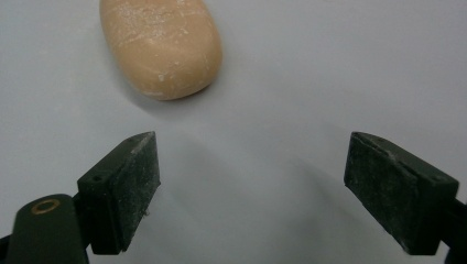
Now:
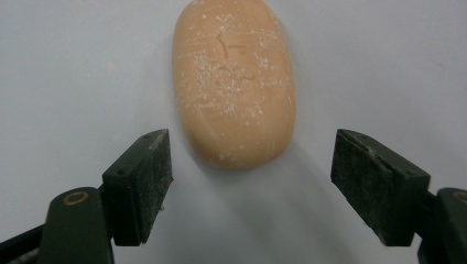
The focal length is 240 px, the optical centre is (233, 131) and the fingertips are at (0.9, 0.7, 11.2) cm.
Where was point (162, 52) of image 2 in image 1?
[94, 34]
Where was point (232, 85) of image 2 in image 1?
[156, 19]
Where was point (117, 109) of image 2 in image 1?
[55, 85]
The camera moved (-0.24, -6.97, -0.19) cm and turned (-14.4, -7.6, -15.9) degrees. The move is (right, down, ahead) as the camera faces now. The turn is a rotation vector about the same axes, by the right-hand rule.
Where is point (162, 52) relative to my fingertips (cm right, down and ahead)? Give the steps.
Match in image 1: (94, 34)
Lens distortion: small
Corrected for the turn = (94, 34) rotated by (14.4, 7.6, 15.9) degrees = (157, -72)
Parallax in y = -72 − 52 = -124 px
Pixels from centre = -72 − 131 = -203 px
Depth = (focal length × move down − pixels from centre × move ahead) ÷ parallax = (240 × (-6.97) − (-203) × (-0.19)) ÷ (-124) = (-1672.8 − 38.57) ÷ (-124) = -1711.37 ÷ (-124) = 13.8 cm
Right of the camera = (x − centre x) × depth ÷ focal length = (162 − 233) × 13.8 ÷ 240 = -4.1 cm
Down from the camera = (y − centre y) × depth ÷ focal length = (52 − 131) × 13.8 ÷ 240 = -4.5 cm
Offset = (right, down, depth) − fingertips = (-4.1, -4.5, 13.8) − (0.9, 0.7, 11.2) = (-5.0, -5.2, 2.6) cm
Between the fingers? no
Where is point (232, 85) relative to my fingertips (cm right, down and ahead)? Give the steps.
Match in image 1: (156, 19)
Lens distortion: small
Corrected for the turn = (156, 19) rotated by (14.4, 7.6, 15.9) degrees = (226, -77)
Parallax in y = -77 − 85 = -162 px
Pixels from centre = -77 − 131 = -208 px
Depth = (focal length × move down − pixels from centre × move ahead) ÷ parallax = (240 × (-6.97) − (-208) × (-0.19)) ÷ (-162) = (-1672.8 − 39.52) ÷ (-162) = -1712.32 ÷ (-162) = 10.6 cm
Right of the camera = (x − centre x) × depth ÷ focal length = (232 − 233) × 10.6 ÷ 240 = 0.0 cm
Down from the camera = (y − centre y) × depth ÷ focal length = (85 − 131) × 10.6 ÷ 240 = -2.0 cm
Offset = (right, down, depth) − fingertips = (0.0, -2.0, 10.6) − (0.9, 0.7, 11.2) = (-0.9, -2.7, -0.6) cm
Between the fingers? no
